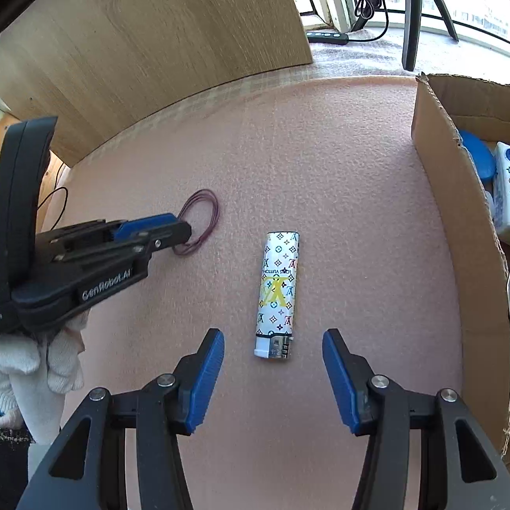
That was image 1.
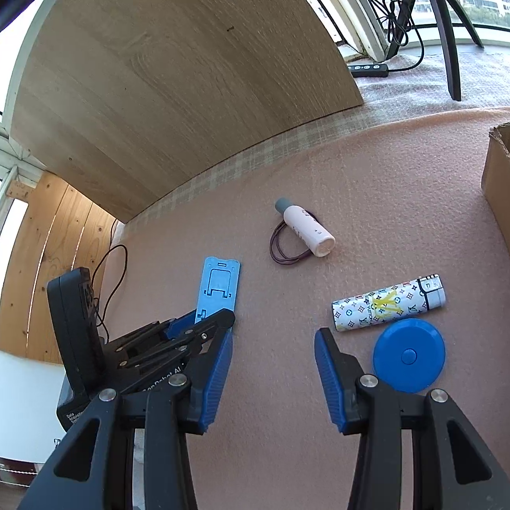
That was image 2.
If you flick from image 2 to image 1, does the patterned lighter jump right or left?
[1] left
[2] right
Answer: [1]
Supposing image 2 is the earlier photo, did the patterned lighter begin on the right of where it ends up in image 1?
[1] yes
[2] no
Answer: [1]
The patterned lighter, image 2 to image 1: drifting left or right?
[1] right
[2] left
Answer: [2]
